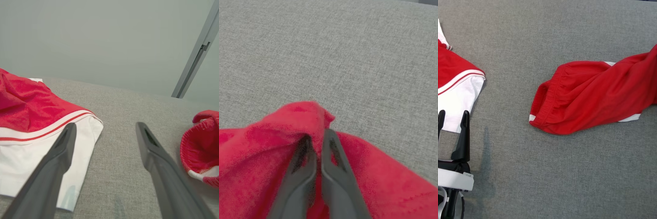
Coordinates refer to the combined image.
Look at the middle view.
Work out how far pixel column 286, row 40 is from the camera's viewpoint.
About 8.2 in.
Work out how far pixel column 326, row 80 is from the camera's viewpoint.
About 7.0 in.
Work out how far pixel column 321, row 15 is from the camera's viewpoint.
About 8.7 in.
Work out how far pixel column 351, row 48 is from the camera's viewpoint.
About 7.6 in.
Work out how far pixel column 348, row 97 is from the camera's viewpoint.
About 6.6 in.
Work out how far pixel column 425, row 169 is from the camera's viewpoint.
About 5.4 in.
